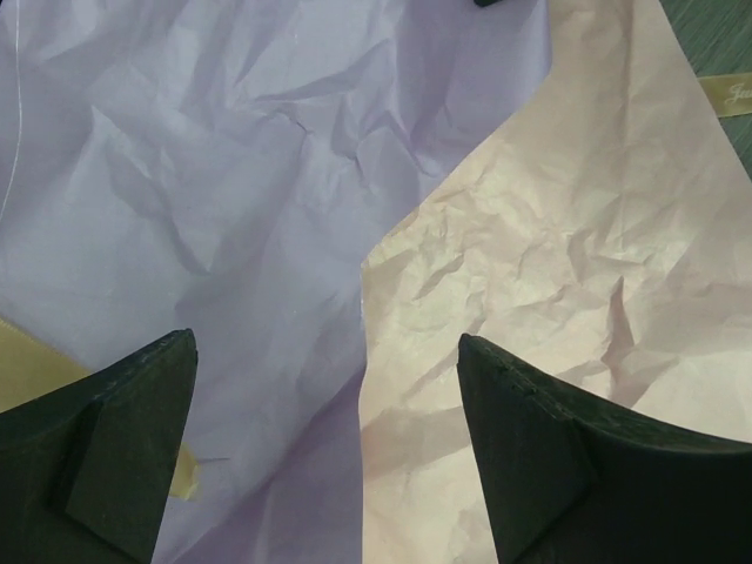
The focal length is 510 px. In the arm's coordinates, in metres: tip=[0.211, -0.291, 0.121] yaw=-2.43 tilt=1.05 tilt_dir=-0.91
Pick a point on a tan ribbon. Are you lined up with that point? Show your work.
Tan ribbon: at (747, 93)
Where the gripper would land, going straight down: (308, 356)
Error right in the image ≈ 0.259 m
Error up in the image ≈ 0.155 m
Image right, in the arm's axes = (cos(yaw), sin(yaw)) = (cos(-2.43), sin(-2.43)) = (-0.757, -0.653)
Image up, in the arm's axes = (-sin(yaw), cos(yaw)) = (0.653, -0.757)
Move = error right × image right + error up × image up = 0.259 × (-0.757, -0.653) + 0.155 × (0.653, -0.757) = (-0.095, -0.286) m
Target = tip + move = (0.211, -0.291) + (-0.095, -0.286) = (0.116, -0.577) m
Distance to move = √((-0.095)² + (-0.286)²) = 0.301 m
Lined up (within 0.02 m)? 0.301 ≥ 0.02, so no
